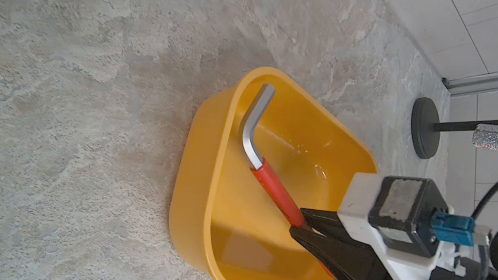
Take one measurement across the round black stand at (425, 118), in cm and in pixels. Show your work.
Physical size ≈ 10.9 cm
Edge pixels: (425, 97), (425, 158)
Apparent size = 158 - 97 = 61 px
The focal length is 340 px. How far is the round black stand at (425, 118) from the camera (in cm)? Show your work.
Depth = focal length × physical size / apparent size = 340 × 10.9 / 61 = 60.8 cm
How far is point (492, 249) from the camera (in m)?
0.237
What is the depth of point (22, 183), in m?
0.199
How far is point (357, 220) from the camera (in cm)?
20.6
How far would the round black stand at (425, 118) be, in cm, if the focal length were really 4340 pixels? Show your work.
Depth = focal length × physical size / apparent size = 4340 × 10.9 / 61 = 775.5 cm
